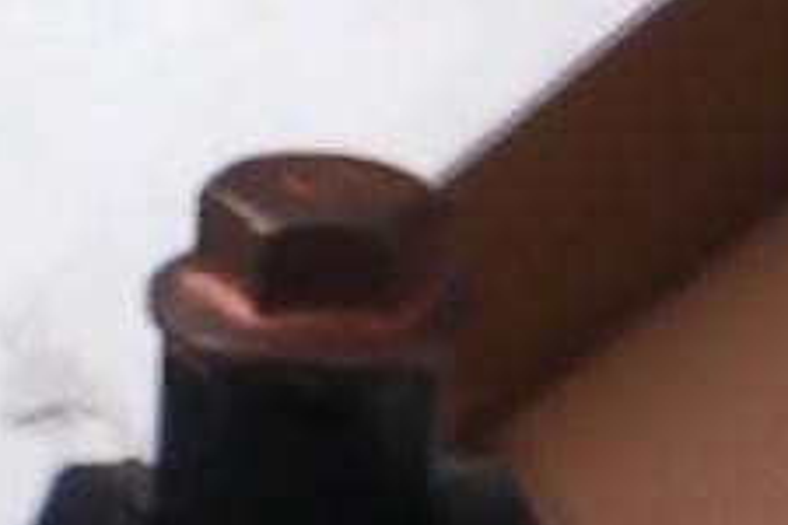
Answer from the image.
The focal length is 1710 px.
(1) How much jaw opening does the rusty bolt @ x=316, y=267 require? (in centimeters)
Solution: 1.6 cm
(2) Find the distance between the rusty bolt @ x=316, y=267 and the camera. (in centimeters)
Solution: 10.0 cm
